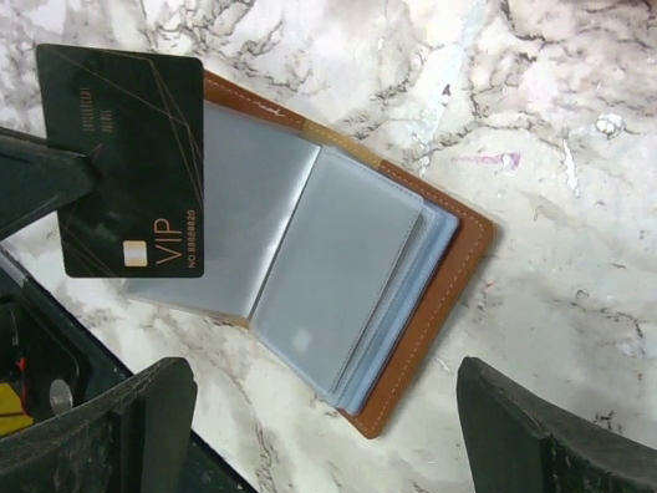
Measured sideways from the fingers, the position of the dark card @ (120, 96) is 7.0 cm left.
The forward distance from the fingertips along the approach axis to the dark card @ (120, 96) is 9.1 cm.
